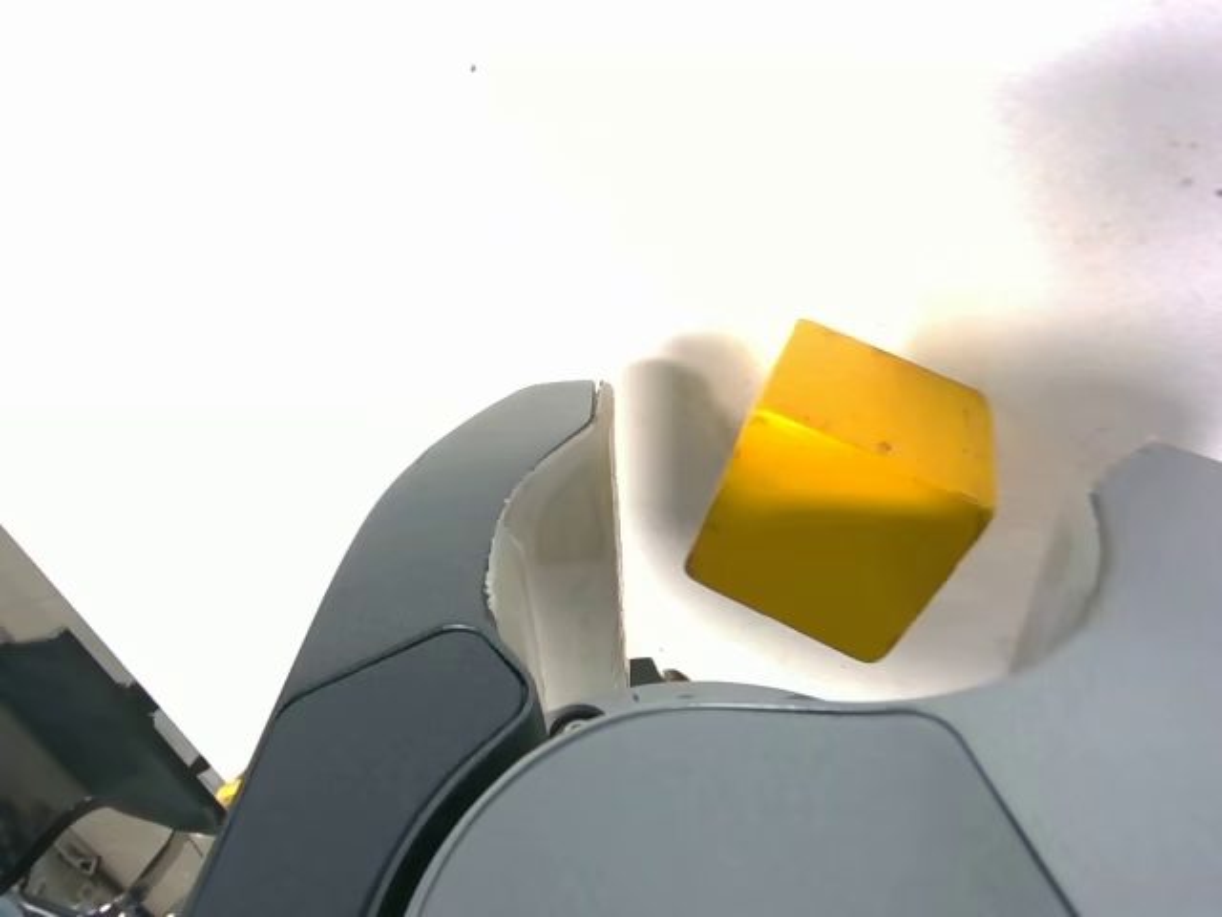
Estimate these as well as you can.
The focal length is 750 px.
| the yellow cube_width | 0.040 meters |
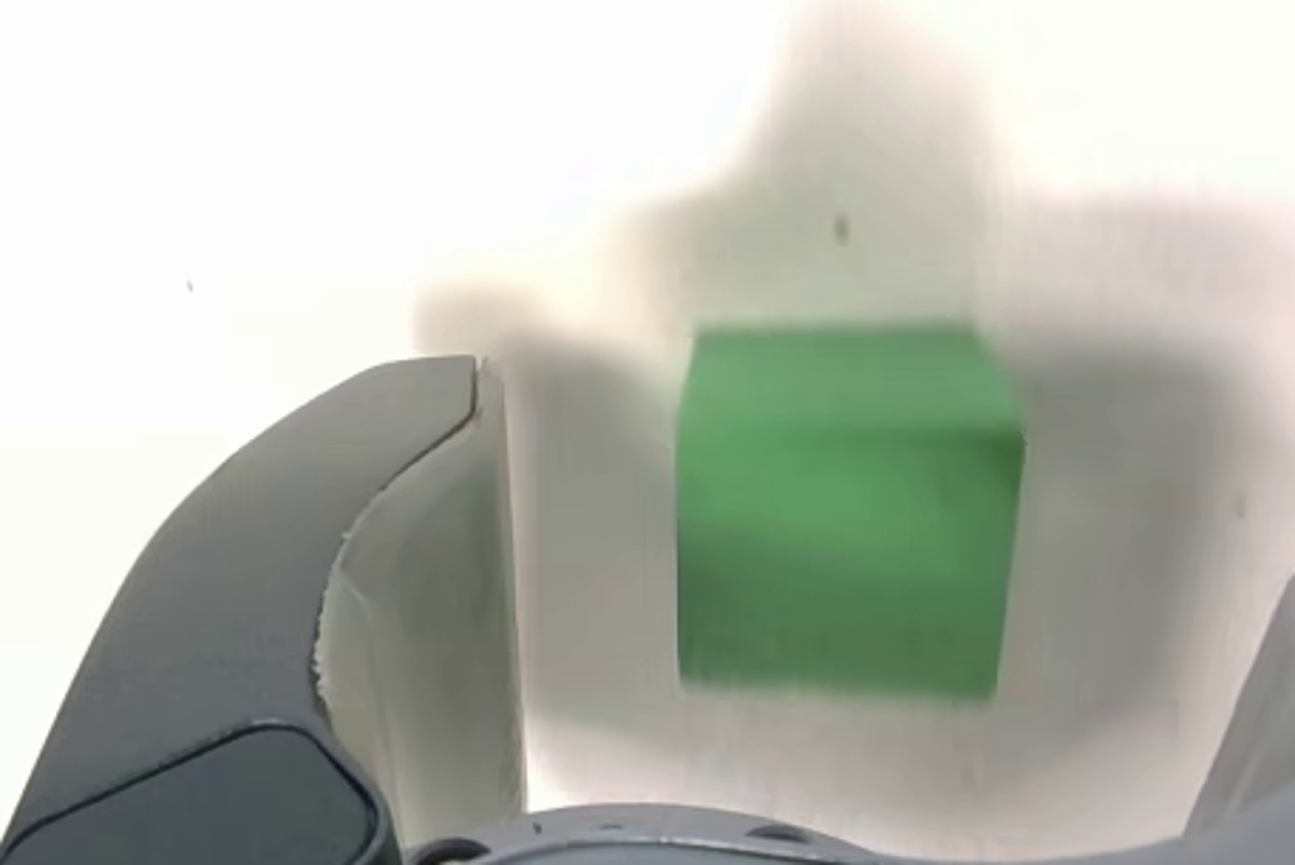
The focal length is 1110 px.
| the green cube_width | 0.038 meters |
